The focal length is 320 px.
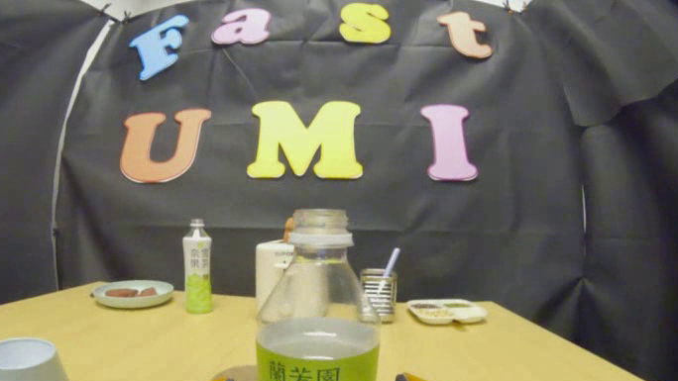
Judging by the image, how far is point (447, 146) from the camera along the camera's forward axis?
0.913 metres

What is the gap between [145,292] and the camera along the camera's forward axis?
0.614 meters

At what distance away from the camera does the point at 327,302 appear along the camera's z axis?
0.436 feet

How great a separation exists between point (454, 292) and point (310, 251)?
803 mm

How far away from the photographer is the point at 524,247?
792 mm

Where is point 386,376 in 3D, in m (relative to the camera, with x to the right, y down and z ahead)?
(0.059, 0.241, 0.305)

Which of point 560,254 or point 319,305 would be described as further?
point 560,254

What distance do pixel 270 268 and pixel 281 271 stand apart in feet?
0.072

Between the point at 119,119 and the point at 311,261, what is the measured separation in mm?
1138

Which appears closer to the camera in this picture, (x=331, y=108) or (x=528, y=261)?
(x=528, y=261)

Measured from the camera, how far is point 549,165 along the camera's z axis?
81.7cm

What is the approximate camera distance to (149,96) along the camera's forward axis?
3.108 ft

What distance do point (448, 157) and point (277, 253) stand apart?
621mm

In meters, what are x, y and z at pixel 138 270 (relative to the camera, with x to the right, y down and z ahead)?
(-0.604, 0.249, 0.794)

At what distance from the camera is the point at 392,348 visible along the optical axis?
39.8 centimetres

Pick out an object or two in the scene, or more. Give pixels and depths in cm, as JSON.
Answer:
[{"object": "small capped bottle", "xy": [198, 267], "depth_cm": 57.3}, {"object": "white container", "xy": [272, 271], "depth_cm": 51.9}, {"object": "white tray", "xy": [446, 312], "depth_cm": 55.2}, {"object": "wooden table", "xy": [568, 374], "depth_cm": 24.9}, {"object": "straw", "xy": [393, 260], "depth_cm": 67.6}]

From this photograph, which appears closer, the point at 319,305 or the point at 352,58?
the point at 319,305

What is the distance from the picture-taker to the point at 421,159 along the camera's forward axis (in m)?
0.908
